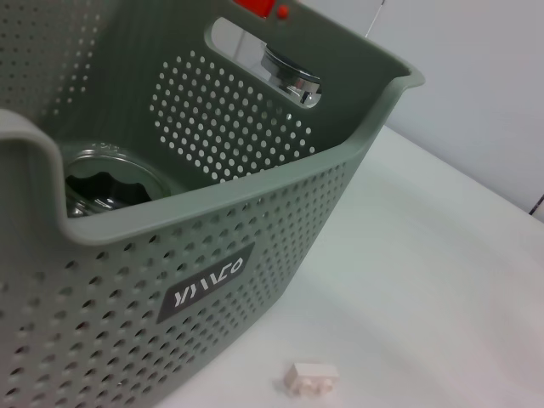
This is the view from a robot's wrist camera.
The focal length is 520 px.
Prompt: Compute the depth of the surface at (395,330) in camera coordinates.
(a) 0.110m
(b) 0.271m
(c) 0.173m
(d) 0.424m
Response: d

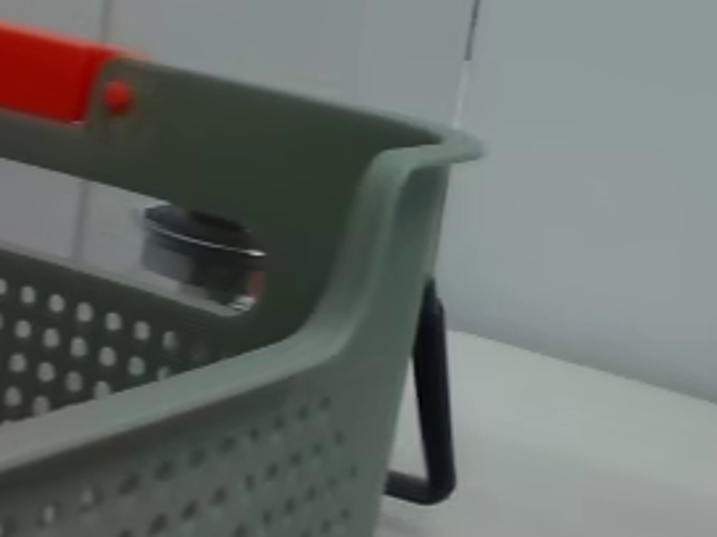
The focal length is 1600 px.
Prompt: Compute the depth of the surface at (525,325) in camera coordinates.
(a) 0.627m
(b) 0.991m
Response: b

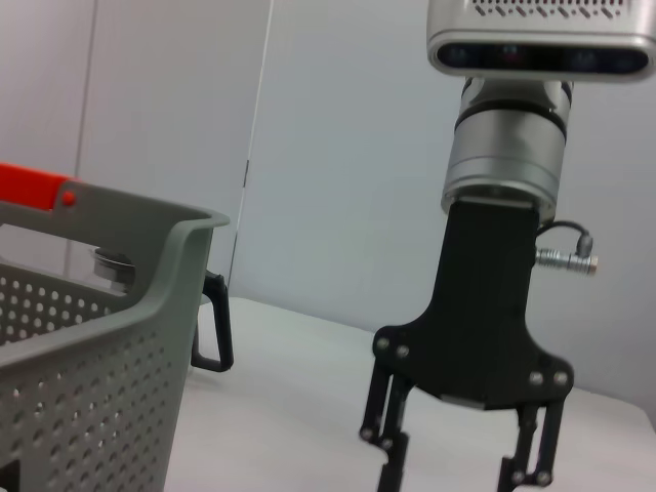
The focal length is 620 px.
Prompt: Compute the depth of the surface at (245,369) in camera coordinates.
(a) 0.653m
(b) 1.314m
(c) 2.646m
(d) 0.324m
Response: a

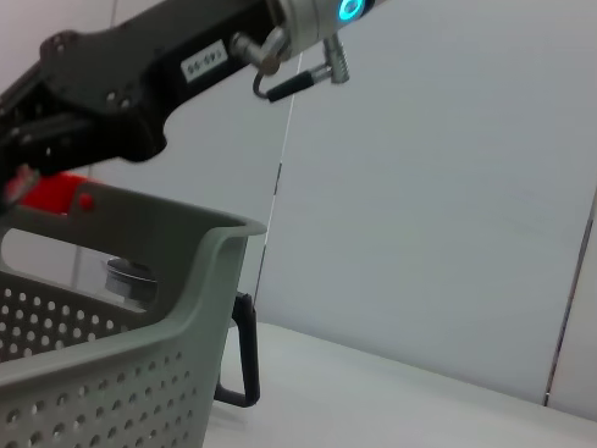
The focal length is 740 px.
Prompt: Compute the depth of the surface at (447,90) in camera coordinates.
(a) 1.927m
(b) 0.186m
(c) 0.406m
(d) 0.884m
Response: d

